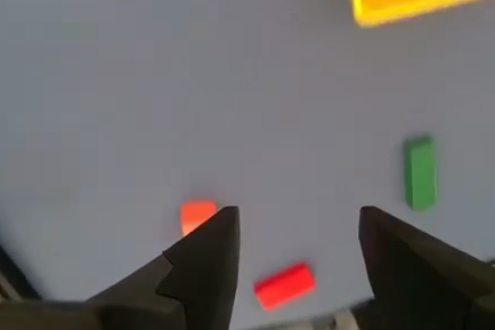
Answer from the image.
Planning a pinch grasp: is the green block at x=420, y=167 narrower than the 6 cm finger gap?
Yep
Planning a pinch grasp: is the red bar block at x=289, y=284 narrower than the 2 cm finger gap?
Nope
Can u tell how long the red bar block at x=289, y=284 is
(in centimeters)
Roughly 6.3 cm
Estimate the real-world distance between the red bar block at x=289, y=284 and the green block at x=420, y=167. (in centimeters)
Roughly 17.8 cm
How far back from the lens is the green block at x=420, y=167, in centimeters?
Roughly 34.1 cm
